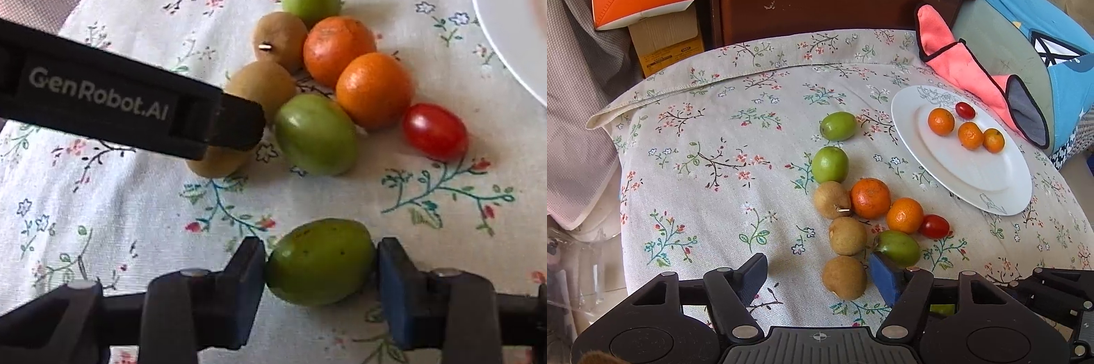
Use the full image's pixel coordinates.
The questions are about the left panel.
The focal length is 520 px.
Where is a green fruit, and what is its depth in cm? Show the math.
Location: (318, 262)
Edge pixels: (320, 219), (320, 306)
Size in pixels = 306 - 219 = 87 px
Real size ~ 2.4 cm
Distance = focal length * real size / size in pixels = 520 * 2.4 / 87 = 14.3 cm
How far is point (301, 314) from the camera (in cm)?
17.1
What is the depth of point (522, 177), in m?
0.183
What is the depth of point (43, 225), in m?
0.219
